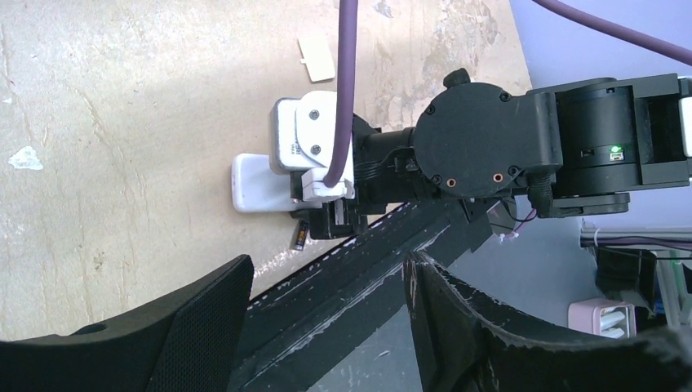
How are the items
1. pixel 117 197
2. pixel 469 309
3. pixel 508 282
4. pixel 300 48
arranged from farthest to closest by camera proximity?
pixel 508 282
pixel 300 48
pixel 117 197
pixel 469 309

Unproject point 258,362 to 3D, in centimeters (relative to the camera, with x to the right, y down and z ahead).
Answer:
(-8.9, 15.5, 33.2)

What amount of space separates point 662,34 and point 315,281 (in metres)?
0.689

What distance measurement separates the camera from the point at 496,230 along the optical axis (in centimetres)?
57.8

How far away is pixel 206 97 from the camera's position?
1.060ft

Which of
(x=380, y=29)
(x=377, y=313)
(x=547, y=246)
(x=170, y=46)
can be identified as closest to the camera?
(x=170, y=46)

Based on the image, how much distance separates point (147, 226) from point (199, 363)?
0.239m

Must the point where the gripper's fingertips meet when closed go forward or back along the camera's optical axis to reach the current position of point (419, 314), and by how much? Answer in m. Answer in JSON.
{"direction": "back", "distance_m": 0.028}

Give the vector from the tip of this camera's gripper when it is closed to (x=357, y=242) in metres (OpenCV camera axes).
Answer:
(0.015, 0.026, 0.265)

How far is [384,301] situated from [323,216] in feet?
0.721

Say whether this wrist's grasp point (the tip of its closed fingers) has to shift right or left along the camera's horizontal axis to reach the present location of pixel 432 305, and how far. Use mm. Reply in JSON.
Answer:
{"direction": "right", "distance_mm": 32}

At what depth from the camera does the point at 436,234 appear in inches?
19.34

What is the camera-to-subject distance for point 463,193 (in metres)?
0.201

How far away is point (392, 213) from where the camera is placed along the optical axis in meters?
0.449

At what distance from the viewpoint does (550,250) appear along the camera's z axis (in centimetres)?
68.8

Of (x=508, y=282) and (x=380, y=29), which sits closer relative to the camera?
(x=380, y=29)

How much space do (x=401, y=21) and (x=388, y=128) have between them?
159mm

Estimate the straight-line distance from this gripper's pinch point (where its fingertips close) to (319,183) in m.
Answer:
0.057

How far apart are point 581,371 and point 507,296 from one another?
606 mm

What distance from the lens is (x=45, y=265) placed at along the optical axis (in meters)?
0.249

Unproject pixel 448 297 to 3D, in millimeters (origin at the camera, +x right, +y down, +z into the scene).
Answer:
(26, 26, 93)

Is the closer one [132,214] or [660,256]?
[132,214]

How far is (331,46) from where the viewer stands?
411 millimetres

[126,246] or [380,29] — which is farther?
[380,29]

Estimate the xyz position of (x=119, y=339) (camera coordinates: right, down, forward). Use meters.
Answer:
(-0.042, 0.025, 0.062)

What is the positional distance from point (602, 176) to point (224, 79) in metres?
0.315

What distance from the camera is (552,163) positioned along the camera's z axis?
19.0 cm
